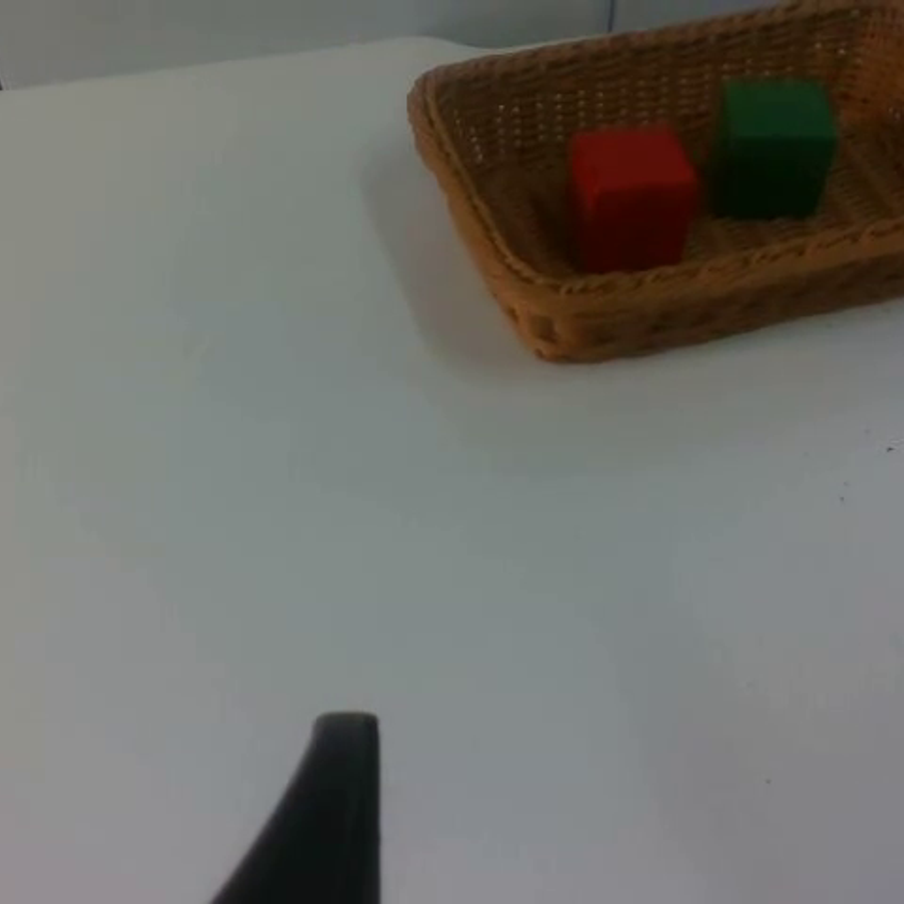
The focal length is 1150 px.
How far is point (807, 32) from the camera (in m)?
0.63
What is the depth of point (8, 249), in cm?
62.5
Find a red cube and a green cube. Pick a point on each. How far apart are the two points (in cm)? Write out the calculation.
Red cube: pixel (633, 194), depth ≈ 53.8 cm
Green cube: pixel (771, 142), depth ≈ 56.1 cm
Offset across the image ≈ 7.7 cm
Depth offset = 56.1 − 53.8 = 2.3 cm
Distance = √(offset across the image² + depth offset²) = √(7.7² + 2.3²) = 8.0 cm
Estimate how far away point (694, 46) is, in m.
0.62
